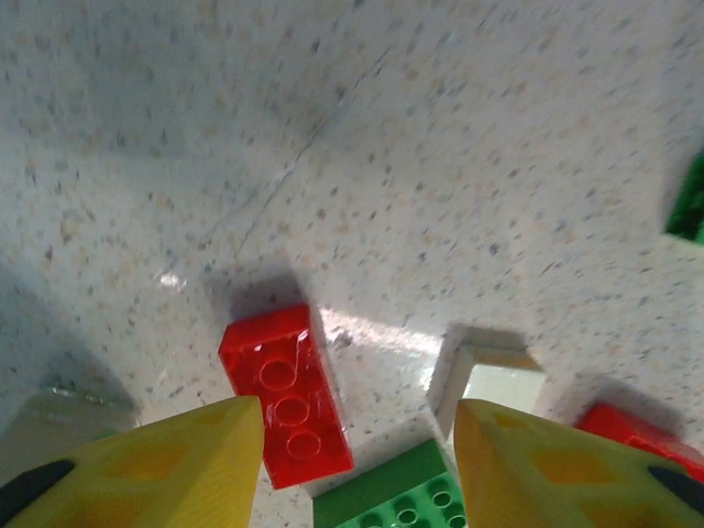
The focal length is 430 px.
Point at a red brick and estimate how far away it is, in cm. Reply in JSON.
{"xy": [288, 394], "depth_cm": 14.9}
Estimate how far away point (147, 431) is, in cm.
7.2
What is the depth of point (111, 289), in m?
0.152
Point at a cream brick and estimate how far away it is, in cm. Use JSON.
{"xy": [490, 380], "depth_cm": 16.5}
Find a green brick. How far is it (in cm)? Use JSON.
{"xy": [396, 501], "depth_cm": 17.7}
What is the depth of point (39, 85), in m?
0.129
